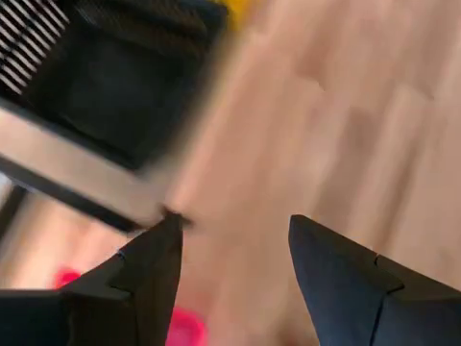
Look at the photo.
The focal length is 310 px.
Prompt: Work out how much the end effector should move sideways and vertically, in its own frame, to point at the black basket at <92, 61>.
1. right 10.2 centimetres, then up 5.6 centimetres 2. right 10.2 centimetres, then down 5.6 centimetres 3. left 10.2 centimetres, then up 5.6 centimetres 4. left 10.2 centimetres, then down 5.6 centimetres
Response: 3

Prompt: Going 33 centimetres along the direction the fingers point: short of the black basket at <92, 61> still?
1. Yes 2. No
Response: 2

